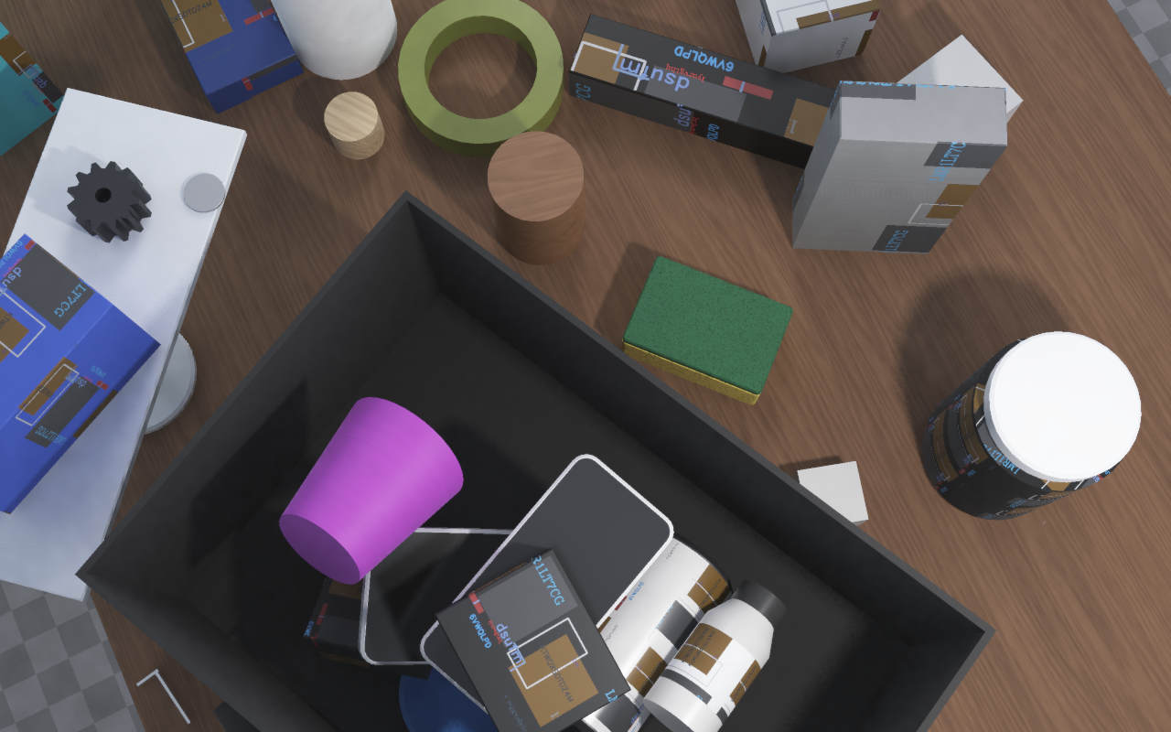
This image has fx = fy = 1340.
- depth from camera for the hex key near (167, 690)
[centimetres] Return JSON.
- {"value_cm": 82.0}
- What's the z-distance of the bottle near (717, 662) from the camera, in centimetres? Return JSON.
- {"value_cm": 71.6}
- Depth estimate for the spot at (479, 661), please. [centimetres] Return JSON.
- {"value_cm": 68.6}
- Tell me the distance from the viewpoint to the spot at (156, 700). [centimetres] Return JSON.
- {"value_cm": 82.1}
- the depth at the spot at (682, 268), in centimetres? Return JSON.
- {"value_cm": 85.0}
- Can you measure the hex key near (167, 690) to the spot at (479, 661), in centimetres? Return JSON.
- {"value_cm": 24.6}
